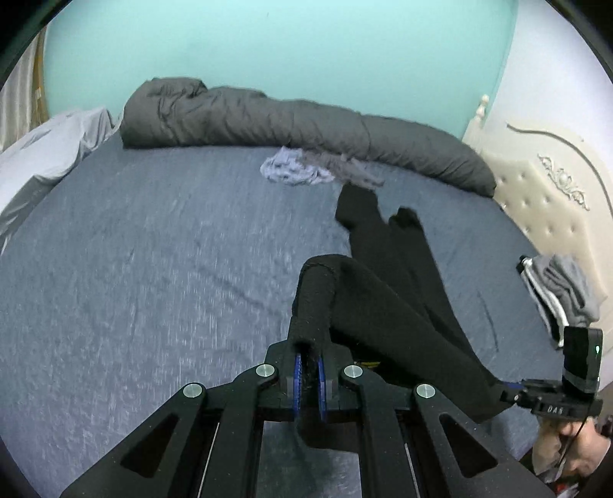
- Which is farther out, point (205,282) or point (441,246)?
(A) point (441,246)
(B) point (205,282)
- (A)
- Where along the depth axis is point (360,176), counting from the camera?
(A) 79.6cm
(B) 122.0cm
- (A)
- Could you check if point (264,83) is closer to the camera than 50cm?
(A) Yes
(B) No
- (B)
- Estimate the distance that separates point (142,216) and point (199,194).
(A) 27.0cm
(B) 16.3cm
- (B)
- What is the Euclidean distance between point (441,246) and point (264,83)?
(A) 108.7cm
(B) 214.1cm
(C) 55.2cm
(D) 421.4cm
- (A)
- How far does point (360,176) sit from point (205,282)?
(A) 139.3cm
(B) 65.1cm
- (B)
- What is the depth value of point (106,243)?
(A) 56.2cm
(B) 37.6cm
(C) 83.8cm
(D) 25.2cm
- (B)
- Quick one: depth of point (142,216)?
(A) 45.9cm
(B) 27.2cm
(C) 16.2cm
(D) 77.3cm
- (A)
